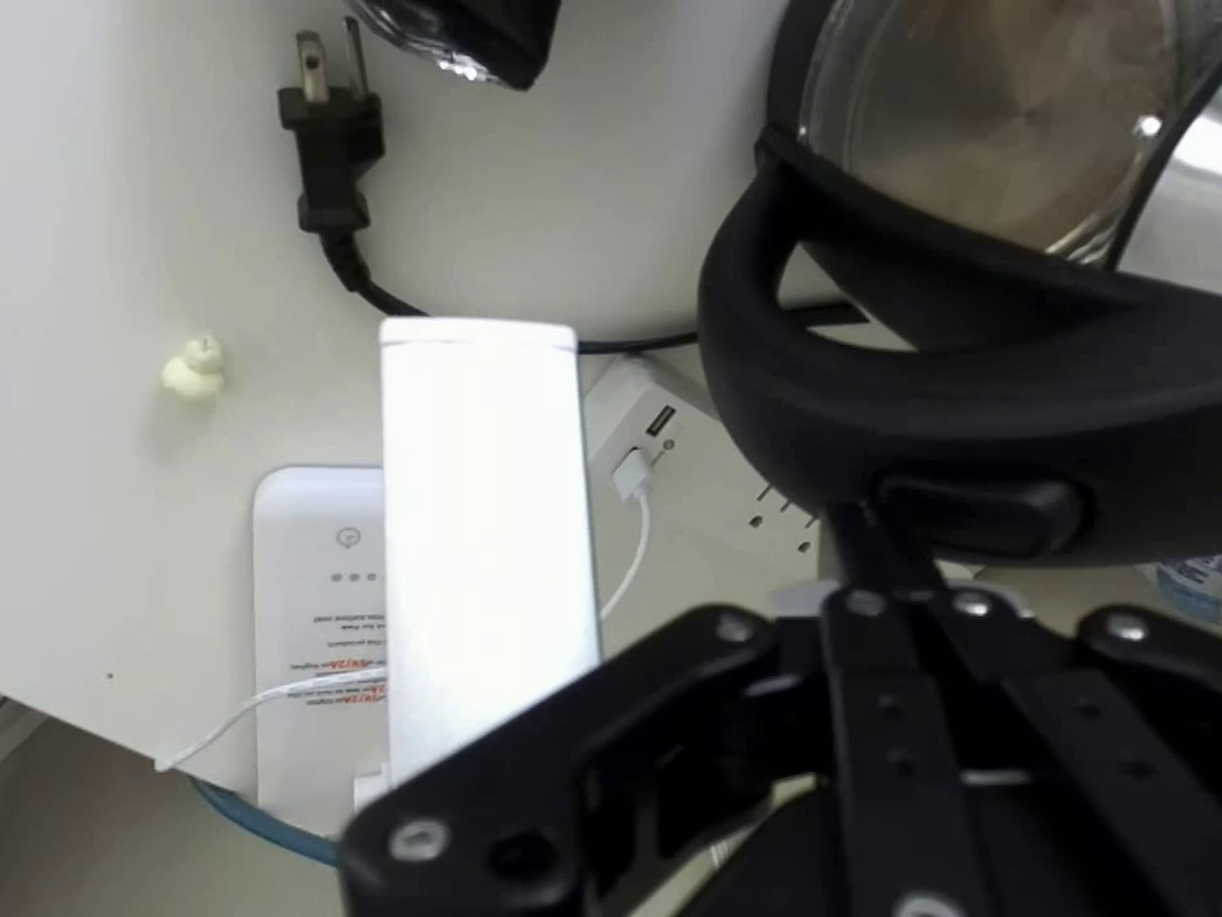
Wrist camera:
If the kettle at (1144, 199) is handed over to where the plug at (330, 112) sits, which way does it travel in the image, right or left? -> left
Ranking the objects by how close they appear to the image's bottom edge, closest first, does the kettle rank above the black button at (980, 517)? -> no
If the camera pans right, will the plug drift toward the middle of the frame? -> no
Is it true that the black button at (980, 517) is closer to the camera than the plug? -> yes
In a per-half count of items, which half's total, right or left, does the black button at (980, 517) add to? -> right
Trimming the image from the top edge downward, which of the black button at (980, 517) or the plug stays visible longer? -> the black button
